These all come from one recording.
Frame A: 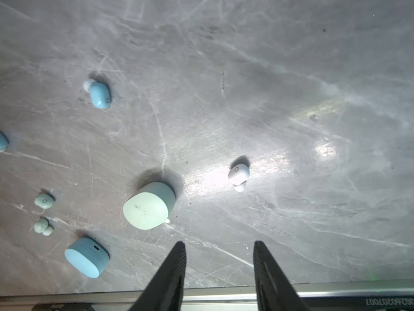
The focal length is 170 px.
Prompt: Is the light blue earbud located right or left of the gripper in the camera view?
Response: left

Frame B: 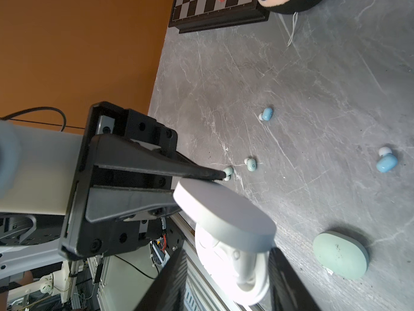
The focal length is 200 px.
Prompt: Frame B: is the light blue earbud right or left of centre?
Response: right

